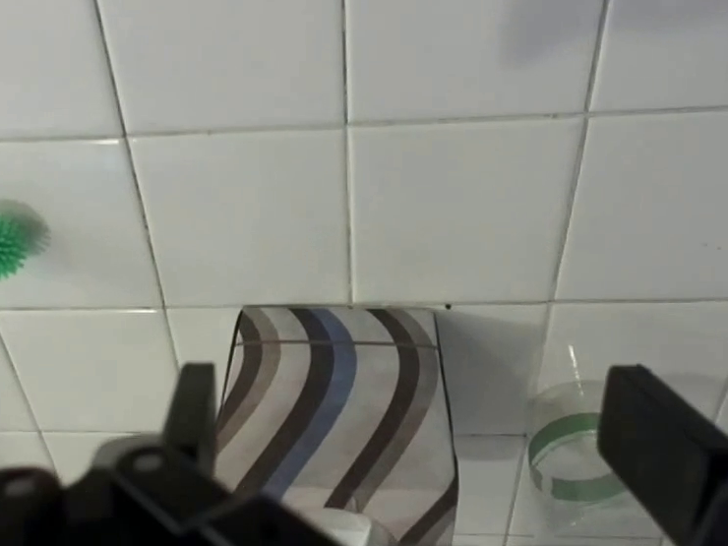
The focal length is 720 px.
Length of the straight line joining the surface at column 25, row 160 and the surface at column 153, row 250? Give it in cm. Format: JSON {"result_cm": 8.2}
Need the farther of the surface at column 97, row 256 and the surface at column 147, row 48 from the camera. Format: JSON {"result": "surface at column 97, row 256"}
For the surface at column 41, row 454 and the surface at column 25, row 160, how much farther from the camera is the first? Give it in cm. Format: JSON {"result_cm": 13.4}
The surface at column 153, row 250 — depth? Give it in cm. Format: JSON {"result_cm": 39.8}
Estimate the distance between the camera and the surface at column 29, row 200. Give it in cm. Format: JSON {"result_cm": 37.7}
